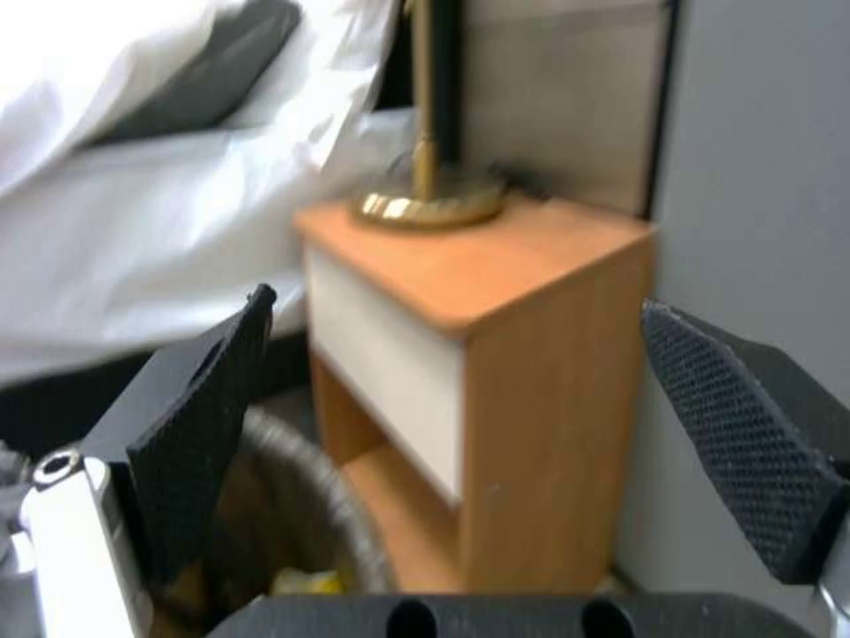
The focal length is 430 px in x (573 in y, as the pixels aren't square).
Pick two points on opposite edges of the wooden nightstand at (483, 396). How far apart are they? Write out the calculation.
Physical size: about 50.8 cm
Edge pixels: (314, 396), (635, 396)
Size in the image = 635 - 314 = 321 px
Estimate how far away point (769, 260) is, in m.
0.443
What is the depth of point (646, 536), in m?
0.633
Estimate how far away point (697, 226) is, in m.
0.495
